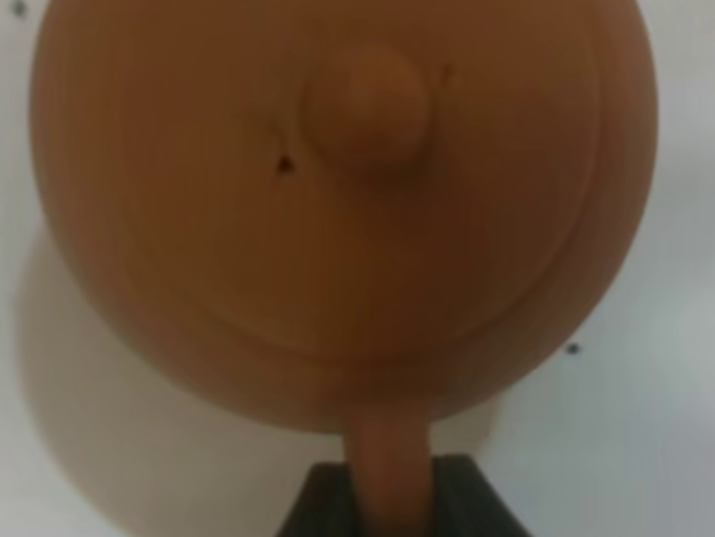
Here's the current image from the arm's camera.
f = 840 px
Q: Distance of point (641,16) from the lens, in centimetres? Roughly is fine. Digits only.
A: 20
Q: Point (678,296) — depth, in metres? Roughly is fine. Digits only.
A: 0.22
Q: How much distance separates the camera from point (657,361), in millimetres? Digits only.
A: 218
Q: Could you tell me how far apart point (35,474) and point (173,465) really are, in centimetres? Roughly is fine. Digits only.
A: 3
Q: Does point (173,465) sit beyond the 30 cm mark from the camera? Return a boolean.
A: False
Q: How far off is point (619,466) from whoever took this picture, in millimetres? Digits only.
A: 222
